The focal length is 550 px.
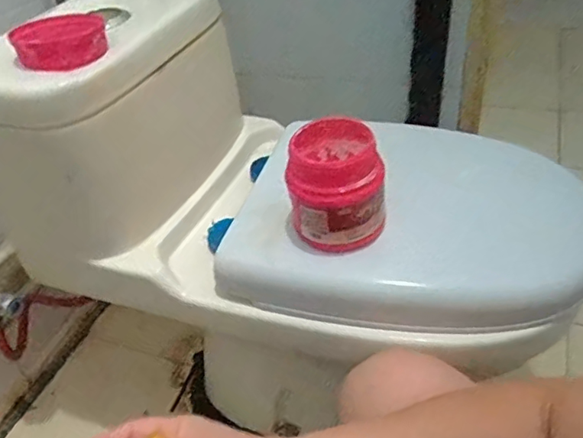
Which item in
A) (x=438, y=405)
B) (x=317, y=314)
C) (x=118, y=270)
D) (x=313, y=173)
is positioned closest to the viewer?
(x=438, y=405)

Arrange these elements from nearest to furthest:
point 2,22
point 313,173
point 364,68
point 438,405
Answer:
point 438,405, point 313,173, point 2,22, point 364,68

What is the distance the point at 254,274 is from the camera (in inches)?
23.72

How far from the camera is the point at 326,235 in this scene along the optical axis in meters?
0.559

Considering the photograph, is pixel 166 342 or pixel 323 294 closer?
pixel 323 294

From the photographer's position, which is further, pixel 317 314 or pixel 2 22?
pixel 2 22

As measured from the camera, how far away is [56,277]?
0.703 meters

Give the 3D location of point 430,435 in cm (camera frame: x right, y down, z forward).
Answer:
(9.8, 15.3, 38.7)

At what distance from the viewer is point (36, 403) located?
1004mm

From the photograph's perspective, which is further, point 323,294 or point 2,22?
point 2,22

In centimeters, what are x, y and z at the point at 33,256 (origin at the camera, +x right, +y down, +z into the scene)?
(-32.4, 4.7, 69.1)

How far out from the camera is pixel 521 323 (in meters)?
0.540

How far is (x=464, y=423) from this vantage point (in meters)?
0.388

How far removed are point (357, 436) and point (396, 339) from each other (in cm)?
18.3

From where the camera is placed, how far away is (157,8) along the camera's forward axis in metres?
0.720

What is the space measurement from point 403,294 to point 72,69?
1.297 ft

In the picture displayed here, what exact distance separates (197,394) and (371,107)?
2.718 ft

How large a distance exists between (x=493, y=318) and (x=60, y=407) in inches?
31.58

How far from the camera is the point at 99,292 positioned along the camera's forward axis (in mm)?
683

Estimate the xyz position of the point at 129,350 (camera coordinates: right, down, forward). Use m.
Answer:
(-0.310, 0.252, 1.051)

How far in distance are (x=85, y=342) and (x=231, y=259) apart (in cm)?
58.7

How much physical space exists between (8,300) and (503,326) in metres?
0.638

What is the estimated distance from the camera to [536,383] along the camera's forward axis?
390mm
